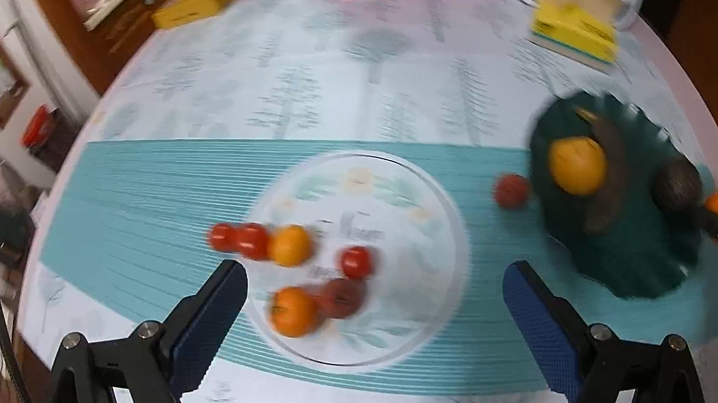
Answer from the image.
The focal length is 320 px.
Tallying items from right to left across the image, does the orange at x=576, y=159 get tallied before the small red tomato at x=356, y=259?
Yes.
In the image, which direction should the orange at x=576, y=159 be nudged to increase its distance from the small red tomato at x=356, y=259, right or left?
Right.
